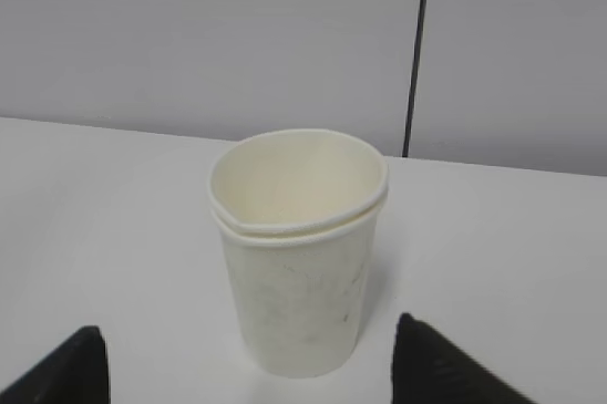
Q1. Before I do anything, I need to know how wide the cup is. Answer in mm.
A1. ~60 mm

Q2. How long is the cup from one end to the other in mm?
A2. ~105 mm

